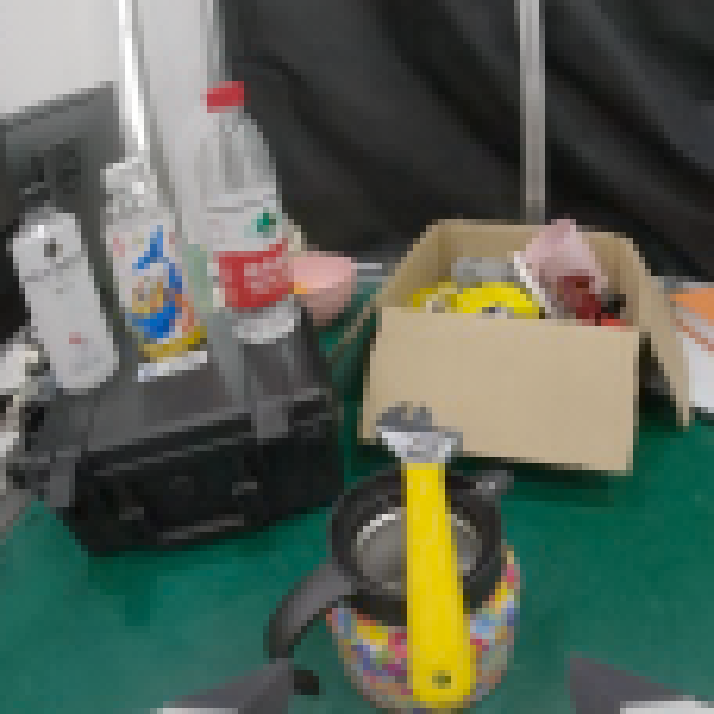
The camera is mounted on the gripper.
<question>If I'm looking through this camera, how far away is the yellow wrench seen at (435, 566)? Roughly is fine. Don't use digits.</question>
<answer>Twenty-three centimetres</answer>
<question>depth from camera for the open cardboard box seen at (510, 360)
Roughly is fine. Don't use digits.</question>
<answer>Forty-five centimetres</answer>
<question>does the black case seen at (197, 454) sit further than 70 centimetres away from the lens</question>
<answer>Nope</answer>
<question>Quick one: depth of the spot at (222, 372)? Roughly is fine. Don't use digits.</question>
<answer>Forty-five centimetres</answer>
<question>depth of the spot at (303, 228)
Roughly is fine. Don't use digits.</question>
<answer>Ninety-four centimetres</answer>
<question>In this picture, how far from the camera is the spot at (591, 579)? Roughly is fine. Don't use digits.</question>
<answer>Thirty-six centimetres</answer>
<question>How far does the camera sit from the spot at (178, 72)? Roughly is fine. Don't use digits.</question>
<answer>One hundred thirty-eight centimetres</answer>
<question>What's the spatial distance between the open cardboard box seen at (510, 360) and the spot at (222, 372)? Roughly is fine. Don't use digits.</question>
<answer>Twenty-four centimetres</answer>
